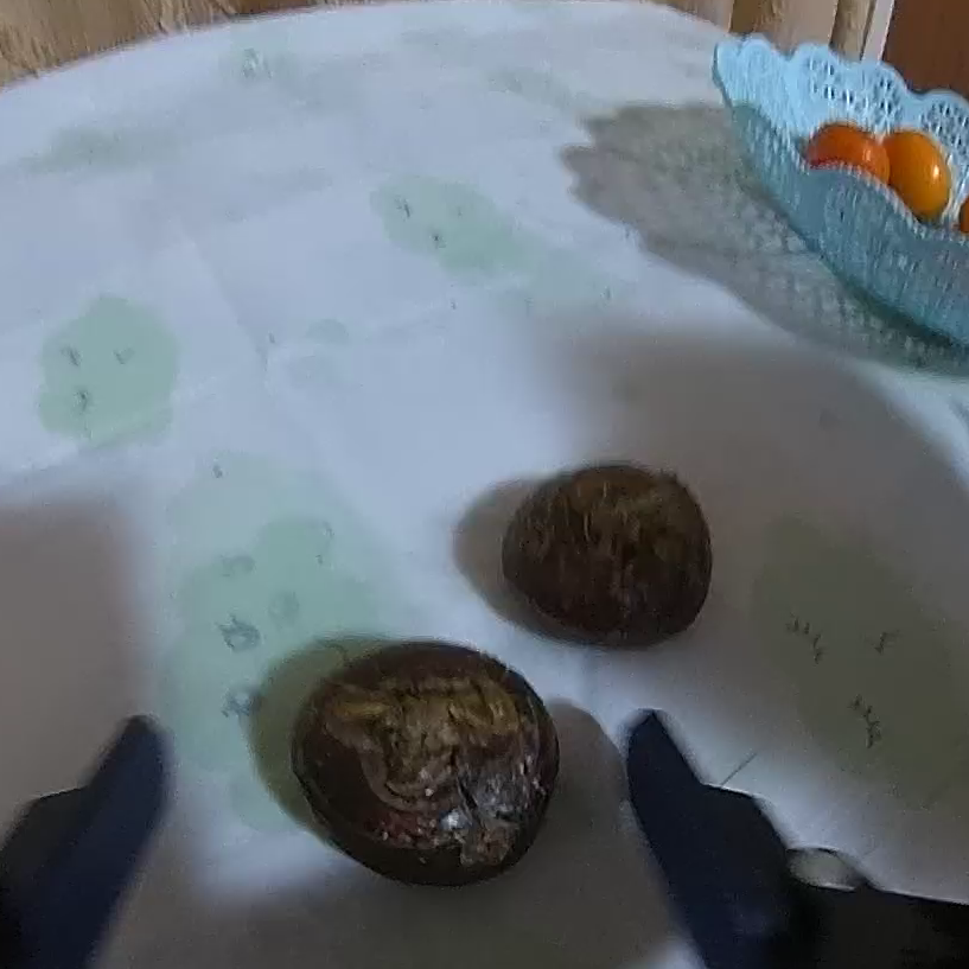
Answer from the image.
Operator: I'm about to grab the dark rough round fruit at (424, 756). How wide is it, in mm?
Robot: 39
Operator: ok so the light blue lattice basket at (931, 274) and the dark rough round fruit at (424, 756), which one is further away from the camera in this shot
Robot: light blue lattice basket
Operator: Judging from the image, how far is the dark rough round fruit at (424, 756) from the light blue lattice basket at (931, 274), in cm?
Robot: 18.6
